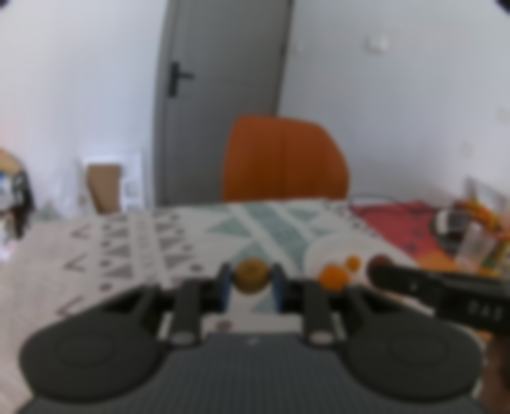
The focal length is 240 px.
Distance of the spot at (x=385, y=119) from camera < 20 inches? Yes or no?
No
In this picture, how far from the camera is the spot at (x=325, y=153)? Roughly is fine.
32 inches
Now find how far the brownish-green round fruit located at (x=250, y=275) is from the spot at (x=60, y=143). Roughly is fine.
66 inches
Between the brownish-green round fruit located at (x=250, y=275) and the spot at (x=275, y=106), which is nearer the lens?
The brownish-green round fruit located at (x=250, y=275)
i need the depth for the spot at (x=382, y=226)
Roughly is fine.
20 inches
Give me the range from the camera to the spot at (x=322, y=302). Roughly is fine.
3 inches
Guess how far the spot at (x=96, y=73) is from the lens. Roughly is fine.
41 inches
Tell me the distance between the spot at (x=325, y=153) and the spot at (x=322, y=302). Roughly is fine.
31 inches
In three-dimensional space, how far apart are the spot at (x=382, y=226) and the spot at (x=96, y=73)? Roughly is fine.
65 inches
